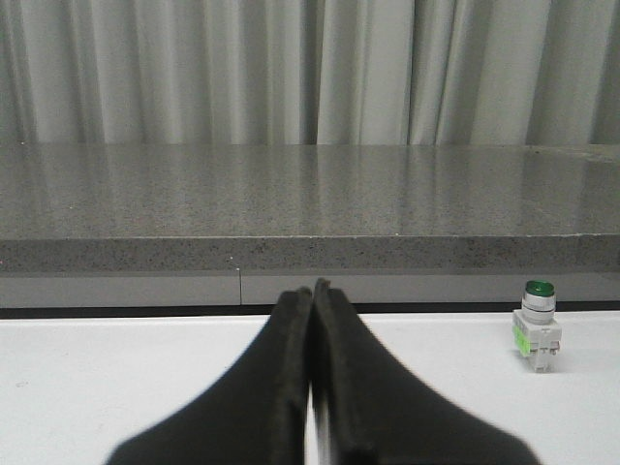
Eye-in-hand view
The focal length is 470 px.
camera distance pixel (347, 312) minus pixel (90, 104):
-98.1 cm.
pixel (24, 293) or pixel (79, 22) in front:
Pixel (24, 293).
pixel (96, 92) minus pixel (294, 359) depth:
98.3 cm.
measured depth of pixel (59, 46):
104.5 cm.
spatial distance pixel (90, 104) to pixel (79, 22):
17.2 cm.
